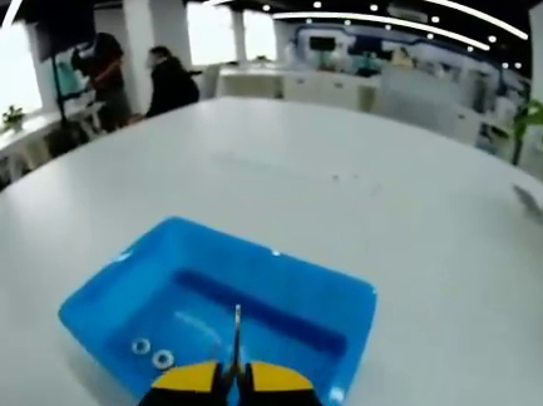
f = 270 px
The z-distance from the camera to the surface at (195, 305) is 19.3 cm.
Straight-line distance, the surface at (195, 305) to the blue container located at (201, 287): 1.7 cm.
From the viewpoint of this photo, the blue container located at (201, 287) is 20.6 cm away.
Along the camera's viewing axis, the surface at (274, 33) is 538.6 cm out.
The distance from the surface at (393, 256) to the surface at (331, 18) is 613.5 cm.
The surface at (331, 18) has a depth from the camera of 465.0 cm.
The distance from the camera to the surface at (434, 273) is 23.0 cm.
